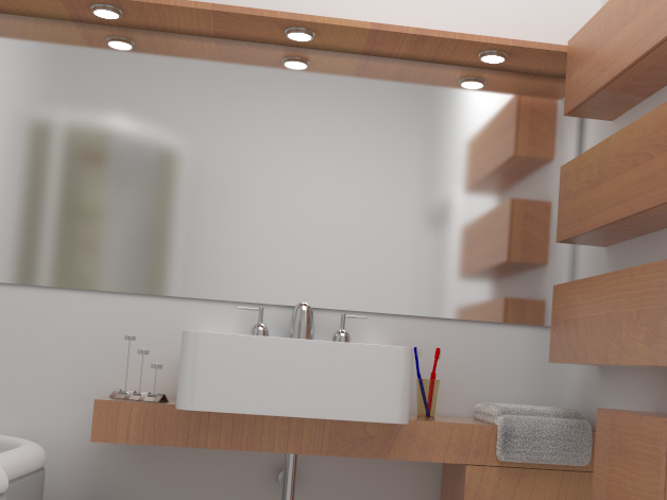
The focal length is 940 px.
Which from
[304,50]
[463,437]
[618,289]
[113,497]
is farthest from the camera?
[304,50]

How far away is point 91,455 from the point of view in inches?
121

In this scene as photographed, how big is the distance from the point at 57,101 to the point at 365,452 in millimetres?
1534

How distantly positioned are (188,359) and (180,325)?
21.9 inches

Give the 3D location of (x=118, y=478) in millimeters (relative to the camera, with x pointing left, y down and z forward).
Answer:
(699, 743, 3071)

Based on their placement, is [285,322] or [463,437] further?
[285,322]

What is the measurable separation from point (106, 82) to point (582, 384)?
1.87 m

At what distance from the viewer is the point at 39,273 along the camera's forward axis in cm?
312

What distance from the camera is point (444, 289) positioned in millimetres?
3219

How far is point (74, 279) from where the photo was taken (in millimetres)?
3123

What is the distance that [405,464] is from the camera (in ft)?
10.3

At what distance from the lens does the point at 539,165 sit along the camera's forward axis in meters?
3.30

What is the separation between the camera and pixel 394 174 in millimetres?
3249

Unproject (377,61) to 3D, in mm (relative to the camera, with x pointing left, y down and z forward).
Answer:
(-154, -652, 3287)

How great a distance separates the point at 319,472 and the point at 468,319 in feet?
2.39

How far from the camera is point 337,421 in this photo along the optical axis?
110 inches

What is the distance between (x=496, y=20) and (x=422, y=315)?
3.38ft

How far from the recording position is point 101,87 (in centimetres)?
320

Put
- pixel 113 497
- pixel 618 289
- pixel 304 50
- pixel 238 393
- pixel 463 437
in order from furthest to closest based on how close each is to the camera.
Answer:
pixel 304 50, pixel 113 497, pixel 463 437, pixel 238 393, pixel 618 289

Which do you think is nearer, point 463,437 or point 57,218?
point 463,437

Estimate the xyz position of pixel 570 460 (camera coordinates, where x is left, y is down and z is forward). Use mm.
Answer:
(-721, 638, 2800)

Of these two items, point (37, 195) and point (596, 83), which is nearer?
point (596, 83)

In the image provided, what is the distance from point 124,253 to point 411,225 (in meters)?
0.96
